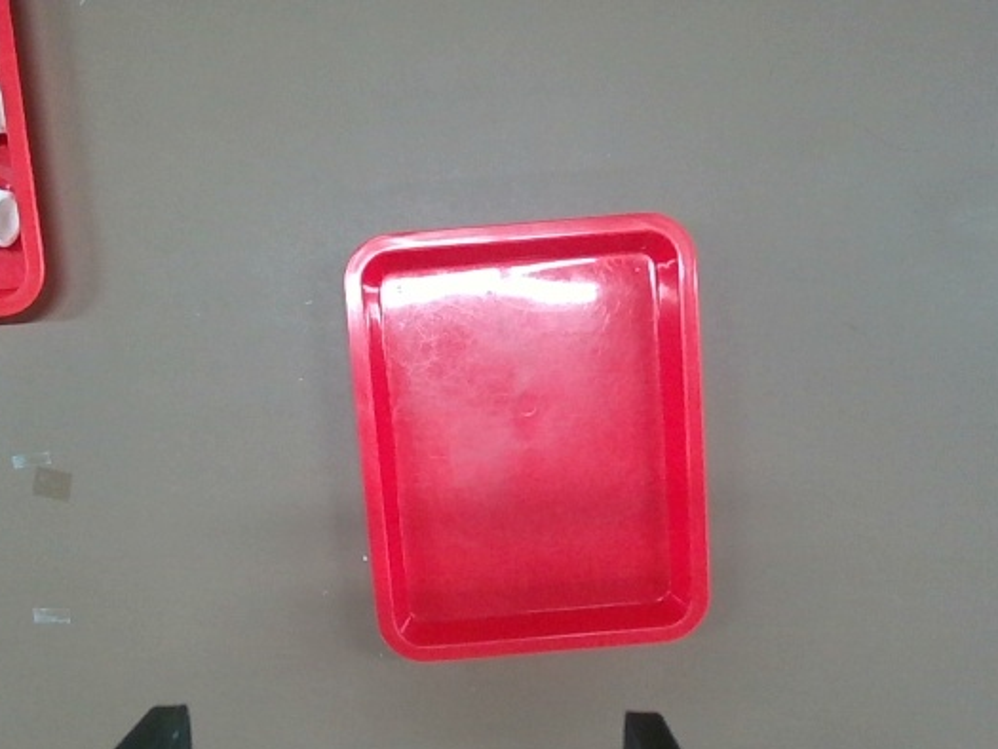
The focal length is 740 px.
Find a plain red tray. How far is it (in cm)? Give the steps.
Pixel: (527, 352)
Opposite edges: (516, 224), (552, 648)
Span in the image = √((552 − 516)² + (648 − 224)²) = 426 px
Physical span ≈ 32.9 cm
Depth = focal length × physical span ÷ span in the image = 740 × 32.9 ÷ 426 = 57.2 cm
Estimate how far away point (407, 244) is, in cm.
54.6
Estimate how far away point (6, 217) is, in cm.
54.0
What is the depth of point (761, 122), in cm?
56.2
